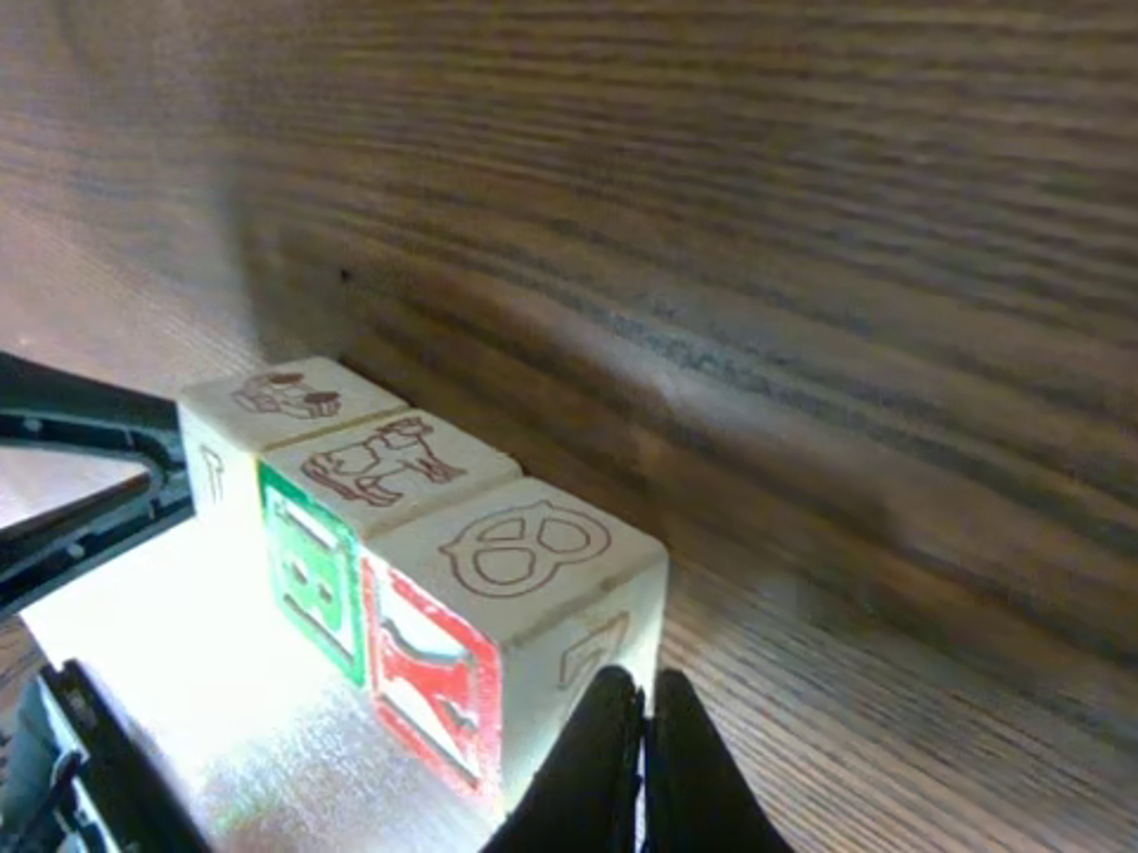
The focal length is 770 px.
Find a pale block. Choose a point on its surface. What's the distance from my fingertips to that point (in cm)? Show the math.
Where the fingertips would meet: at (636, 706), depth ≈ 9.5 cm
Pale block: at (515, 584), depth ≈ 9.7 cm
Forward = object depth - fingertip depth = 9.7 - 9.5 = 0.2 cm
Right of the fingertips ≈ -1.5 cm
Down from the fingertips ≈ -1.5 cm
Total distance = √(forward² + right² + down²) = √(0.2² + (-1.5)² + (-1.5)²) = 2.1 cm
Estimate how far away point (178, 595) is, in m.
0.285
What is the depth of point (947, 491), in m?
0.080
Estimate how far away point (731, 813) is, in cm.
6.0
